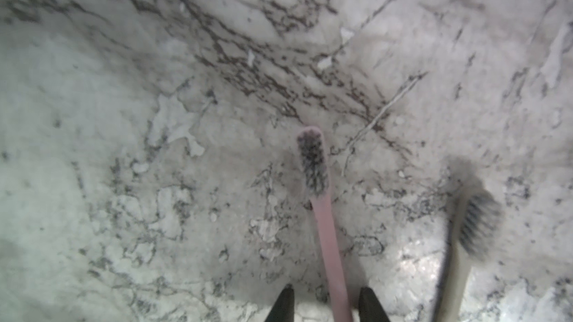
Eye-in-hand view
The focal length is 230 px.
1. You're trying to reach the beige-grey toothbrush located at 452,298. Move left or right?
right
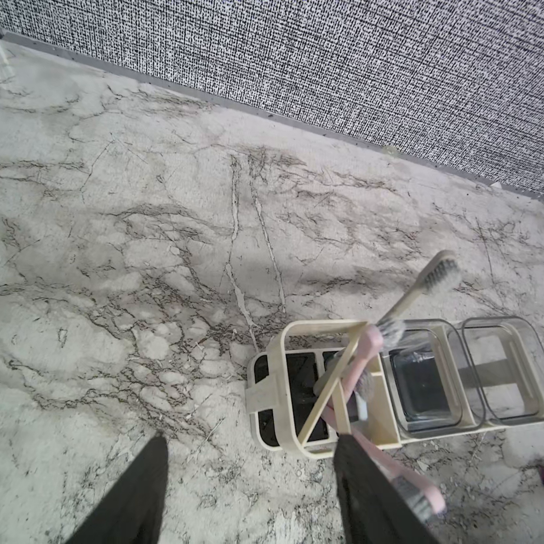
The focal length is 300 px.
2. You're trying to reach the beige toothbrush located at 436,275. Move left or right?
right
